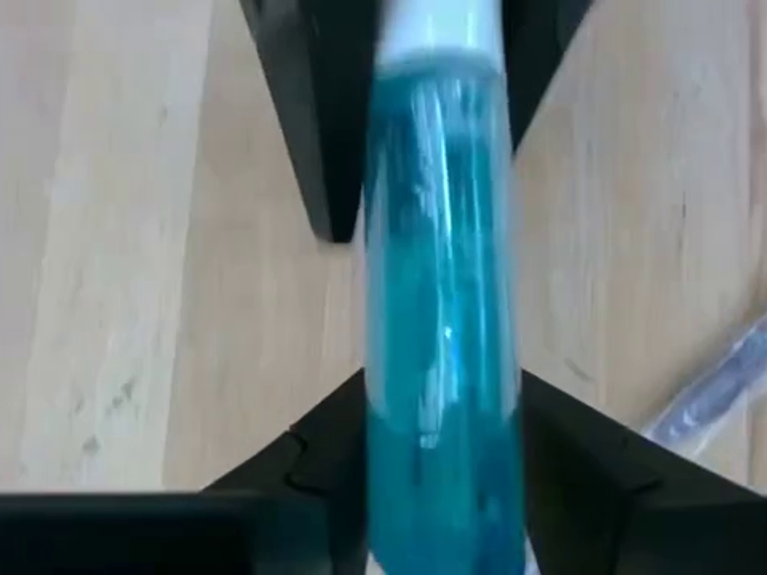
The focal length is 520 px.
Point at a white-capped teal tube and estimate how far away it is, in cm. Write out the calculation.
Location: (443, 369)
Endpoints: (368, 289), (510, 286)
Apparent size = √((510 - 368)² + (289 - 286)²) = 142 px
Physical size ≈ 1.9 cm
Distance = focal length · physical size / apparent size = 520 · 1.9 / 142 = 7.0 cm
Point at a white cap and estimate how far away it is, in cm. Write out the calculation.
Location: (429, 26)
Endpoints: (381, 35), (500, 35)
Apparent size = 500 - 381 = 119 px
Physical size ≈ 1.7 cm
Distance = focal length · physical size / apparent size = 520 · 1.7 / 119 = 7.4 cm
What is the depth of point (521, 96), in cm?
8.7
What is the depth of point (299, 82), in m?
0.075
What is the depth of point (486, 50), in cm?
7.2
